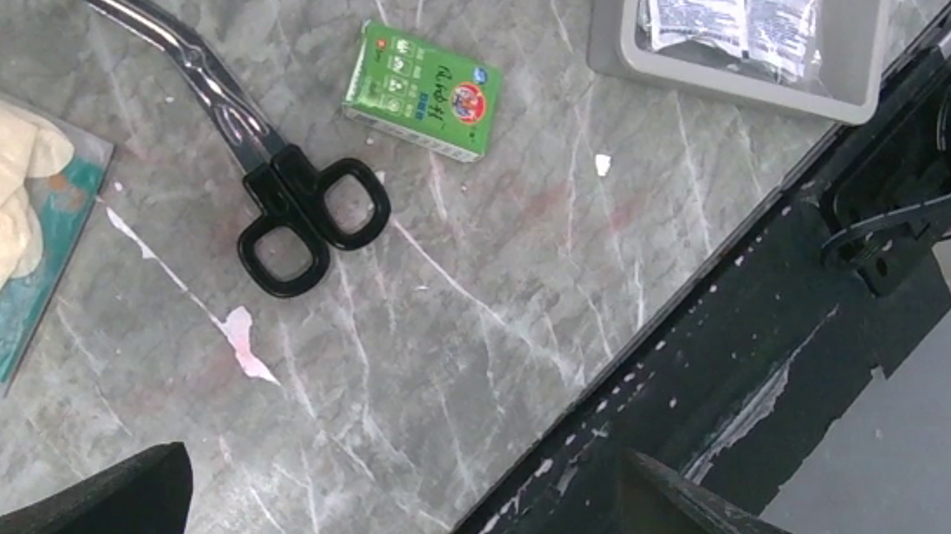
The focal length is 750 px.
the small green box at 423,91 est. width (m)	0.04
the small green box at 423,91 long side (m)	0.06
